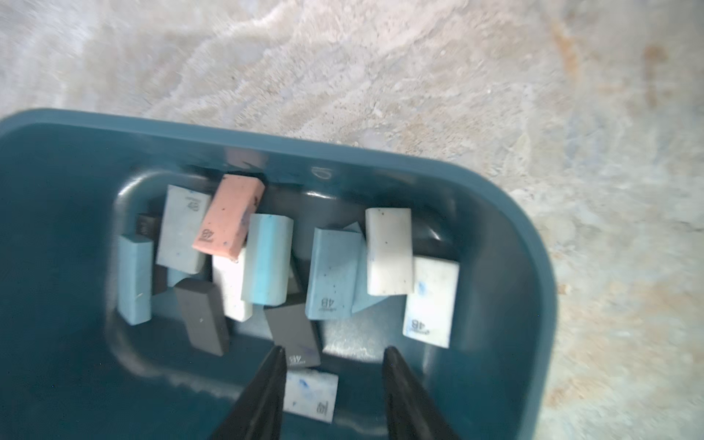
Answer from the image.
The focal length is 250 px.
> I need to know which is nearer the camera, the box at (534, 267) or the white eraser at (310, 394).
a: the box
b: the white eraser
a
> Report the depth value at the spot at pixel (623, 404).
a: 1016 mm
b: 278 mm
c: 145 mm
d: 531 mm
c
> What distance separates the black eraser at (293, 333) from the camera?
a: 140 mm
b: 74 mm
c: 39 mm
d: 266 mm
a
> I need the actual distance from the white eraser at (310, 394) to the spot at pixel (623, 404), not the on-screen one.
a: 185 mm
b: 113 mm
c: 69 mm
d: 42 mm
a
